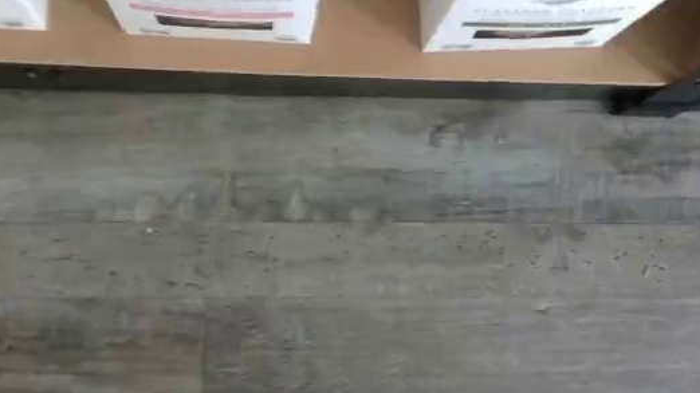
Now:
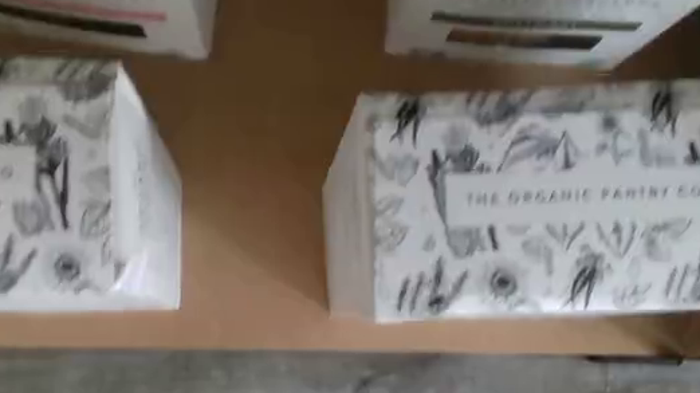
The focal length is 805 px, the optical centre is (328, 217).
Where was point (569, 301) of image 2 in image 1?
out of view
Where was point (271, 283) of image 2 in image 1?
[377, 27]
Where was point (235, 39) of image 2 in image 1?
out of view
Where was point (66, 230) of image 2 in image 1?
out of view
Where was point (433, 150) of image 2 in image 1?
out of view
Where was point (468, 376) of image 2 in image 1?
[519, 125]
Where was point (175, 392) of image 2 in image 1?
[294, 132]
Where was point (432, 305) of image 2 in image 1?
out of view
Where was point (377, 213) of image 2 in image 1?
out of view
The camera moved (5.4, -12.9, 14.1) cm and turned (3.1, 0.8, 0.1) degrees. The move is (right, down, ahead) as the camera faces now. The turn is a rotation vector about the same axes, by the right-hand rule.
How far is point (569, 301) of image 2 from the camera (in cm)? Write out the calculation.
In image 1: out of view, so can't triangulate
Depth: about 22.4 cm
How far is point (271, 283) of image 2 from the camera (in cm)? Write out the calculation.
In image 1: (377, 27)
Lens distortion: small
Without the rotation = (377, 27) rotated by (-3.1, -0.8, -0.1) degrees = (365, 72)
Parallax in y = 72 - 283 = -211 px
Pixels from centre = 72 - 217 = -145 px
Depth = (focal length * move down - pixels from centre * move ahead) / parallax = (805 * (-12.9) - (-145) * 14.1) / (-211) = (-10384.5 - (-2044.5)) / (-211) = -8340 / (-211) = 39.5 cm
